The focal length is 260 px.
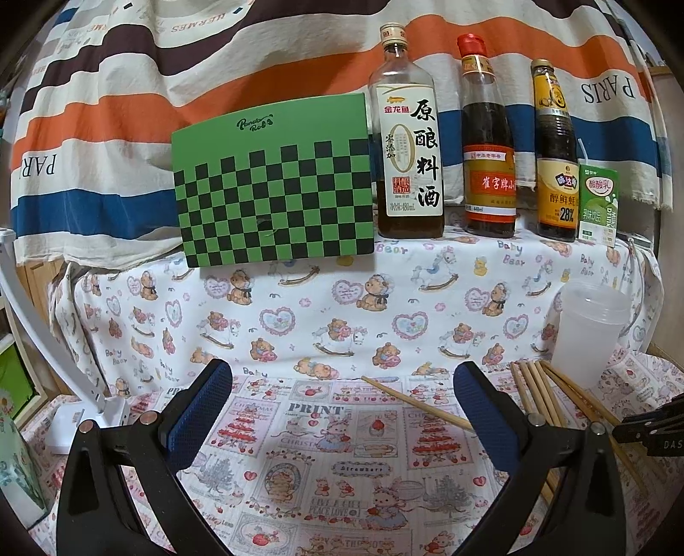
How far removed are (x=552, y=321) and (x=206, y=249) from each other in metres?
0.396

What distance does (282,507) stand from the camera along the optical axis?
5.23 inches

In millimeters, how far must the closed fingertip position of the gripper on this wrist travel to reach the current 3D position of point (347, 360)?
151

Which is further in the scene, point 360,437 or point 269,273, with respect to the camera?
point 269,273

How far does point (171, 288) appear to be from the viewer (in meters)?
0.254

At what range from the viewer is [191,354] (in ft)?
0.896

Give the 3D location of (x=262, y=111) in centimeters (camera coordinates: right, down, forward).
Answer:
(-6.2, -13.8, 16.8)

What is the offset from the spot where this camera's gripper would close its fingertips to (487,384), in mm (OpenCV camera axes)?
(53, 1, -52)

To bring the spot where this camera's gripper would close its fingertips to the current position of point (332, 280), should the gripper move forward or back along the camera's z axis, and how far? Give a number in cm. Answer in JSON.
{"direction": "forward", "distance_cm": 11.1}

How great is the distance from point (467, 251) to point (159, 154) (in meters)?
0.363

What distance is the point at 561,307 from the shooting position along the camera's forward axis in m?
0.234

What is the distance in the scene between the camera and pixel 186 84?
0.211m

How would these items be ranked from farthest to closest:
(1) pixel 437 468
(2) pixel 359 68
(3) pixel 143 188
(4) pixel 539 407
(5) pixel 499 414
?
(2) pixel 359 68, (3) pixel 143 188, (4) pixel 539 407, (1) pixel 437 468, (5) pixel 499 414

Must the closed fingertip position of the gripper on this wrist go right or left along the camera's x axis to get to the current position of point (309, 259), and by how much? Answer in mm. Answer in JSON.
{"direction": "left", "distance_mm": 28}

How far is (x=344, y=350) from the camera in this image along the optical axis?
0.269 m

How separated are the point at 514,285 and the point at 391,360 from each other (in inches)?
6.18

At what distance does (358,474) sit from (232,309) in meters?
0.197

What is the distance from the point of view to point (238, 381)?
279mm

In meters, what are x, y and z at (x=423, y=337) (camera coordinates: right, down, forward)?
(0.086, 0.054, 0.261)

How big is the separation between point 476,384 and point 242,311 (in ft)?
0.756

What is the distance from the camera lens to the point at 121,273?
9.99 inches

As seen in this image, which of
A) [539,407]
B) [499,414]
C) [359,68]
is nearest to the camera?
[499,414]

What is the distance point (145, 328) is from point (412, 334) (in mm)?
333

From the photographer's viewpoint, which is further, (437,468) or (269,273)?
(269,273)

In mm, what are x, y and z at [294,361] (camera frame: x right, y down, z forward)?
(-50, 83, 275)

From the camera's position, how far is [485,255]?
0.227m
